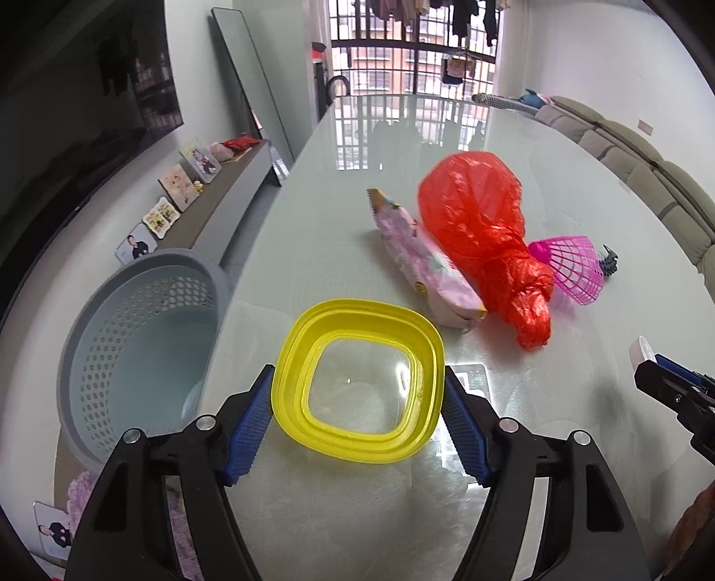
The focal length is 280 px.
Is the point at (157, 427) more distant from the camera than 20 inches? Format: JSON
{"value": false}
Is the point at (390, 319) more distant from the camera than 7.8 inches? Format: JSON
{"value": false}
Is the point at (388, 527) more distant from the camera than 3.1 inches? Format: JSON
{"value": true}
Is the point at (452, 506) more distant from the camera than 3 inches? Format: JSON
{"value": true}
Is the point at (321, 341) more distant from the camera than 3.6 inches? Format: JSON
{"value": true}
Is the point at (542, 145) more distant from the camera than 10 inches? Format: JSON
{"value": true}
